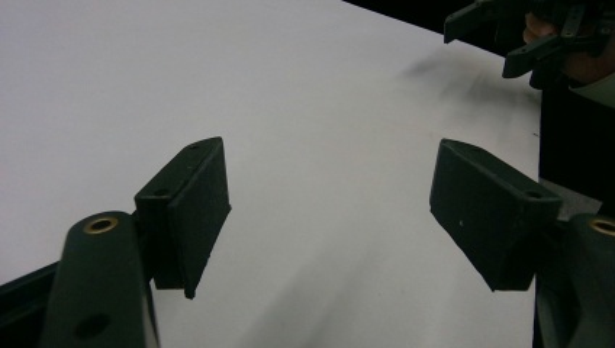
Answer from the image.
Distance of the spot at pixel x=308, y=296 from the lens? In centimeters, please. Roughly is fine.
14 centimeters
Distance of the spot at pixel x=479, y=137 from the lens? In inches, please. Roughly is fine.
11 inches
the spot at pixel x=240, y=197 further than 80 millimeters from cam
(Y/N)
Y
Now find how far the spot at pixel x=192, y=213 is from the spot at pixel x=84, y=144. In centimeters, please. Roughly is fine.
15 centimeters
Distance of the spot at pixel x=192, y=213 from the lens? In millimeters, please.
80 millimeters
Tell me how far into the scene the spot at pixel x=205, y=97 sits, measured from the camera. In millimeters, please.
244 millimeters
